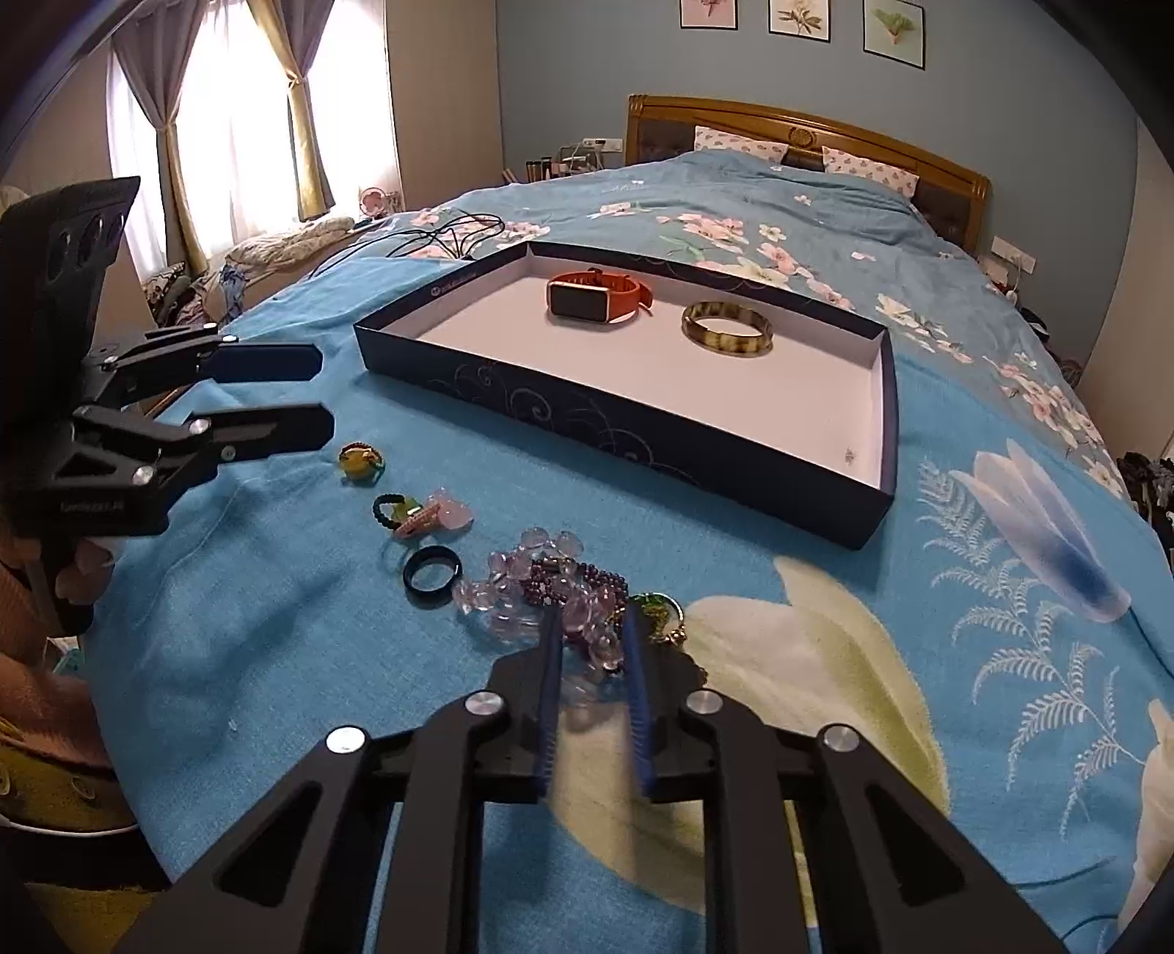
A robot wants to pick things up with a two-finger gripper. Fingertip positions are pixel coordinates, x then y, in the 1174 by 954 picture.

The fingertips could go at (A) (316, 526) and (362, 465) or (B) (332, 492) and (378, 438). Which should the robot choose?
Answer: B

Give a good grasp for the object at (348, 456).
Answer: [[347, 513], [374, 424]]

